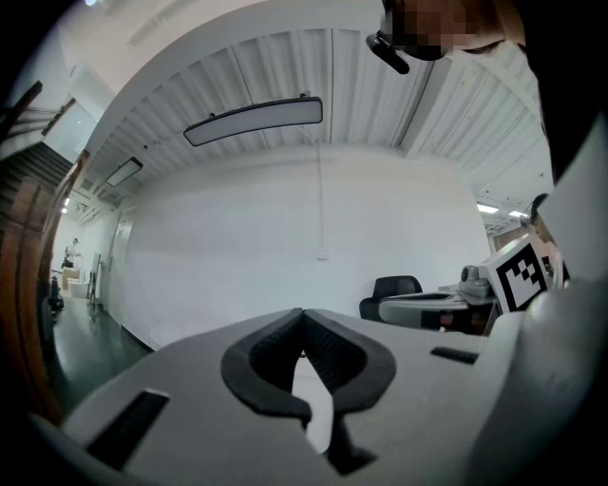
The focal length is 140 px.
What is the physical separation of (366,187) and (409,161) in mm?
777

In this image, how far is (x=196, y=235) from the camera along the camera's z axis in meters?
1.308

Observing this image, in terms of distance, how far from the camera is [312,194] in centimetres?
129.9

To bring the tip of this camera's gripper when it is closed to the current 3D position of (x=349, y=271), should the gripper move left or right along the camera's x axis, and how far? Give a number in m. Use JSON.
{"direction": "right", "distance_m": 0.347}

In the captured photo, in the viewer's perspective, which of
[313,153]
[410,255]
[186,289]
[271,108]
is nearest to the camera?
[271,108]

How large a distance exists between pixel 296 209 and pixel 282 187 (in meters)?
0.298

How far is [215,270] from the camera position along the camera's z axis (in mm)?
1176

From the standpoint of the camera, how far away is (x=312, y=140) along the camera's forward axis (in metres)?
1.426

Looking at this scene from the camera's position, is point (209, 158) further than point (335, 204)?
Yes

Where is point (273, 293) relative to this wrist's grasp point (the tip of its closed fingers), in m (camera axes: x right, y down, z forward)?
(-0.245, 0.369, 0.959)

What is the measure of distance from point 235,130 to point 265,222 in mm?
842

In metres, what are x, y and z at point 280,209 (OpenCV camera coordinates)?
(-0.207, -0.284, 1.282)

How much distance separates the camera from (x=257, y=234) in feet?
4.035

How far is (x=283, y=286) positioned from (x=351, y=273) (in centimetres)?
53.9

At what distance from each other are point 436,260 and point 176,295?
253.2 cm

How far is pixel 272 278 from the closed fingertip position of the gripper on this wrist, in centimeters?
105.9

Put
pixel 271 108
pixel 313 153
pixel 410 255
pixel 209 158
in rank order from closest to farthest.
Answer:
pixel 271 108
pixel 410 255
pixel 313 153
pixel 209 158

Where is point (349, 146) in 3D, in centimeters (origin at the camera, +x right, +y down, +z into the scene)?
(53.5, -109.6, 145.5)

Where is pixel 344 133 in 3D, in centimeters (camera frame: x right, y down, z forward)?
(46.7, -121.8, 137.2)

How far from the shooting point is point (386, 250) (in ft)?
3.537

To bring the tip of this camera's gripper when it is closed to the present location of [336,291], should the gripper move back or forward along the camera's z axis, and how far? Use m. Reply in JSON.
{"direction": "forward", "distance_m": 0.918}

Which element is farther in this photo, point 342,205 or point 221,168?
point 221,168

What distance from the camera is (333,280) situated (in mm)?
1055

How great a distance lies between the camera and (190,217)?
4.559 ft

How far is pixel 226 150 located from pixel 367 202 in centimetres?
181.6

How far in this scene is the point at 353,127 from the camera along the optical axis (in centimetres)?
128.8

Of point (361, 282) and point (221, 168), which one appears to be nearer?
point (361, 282)
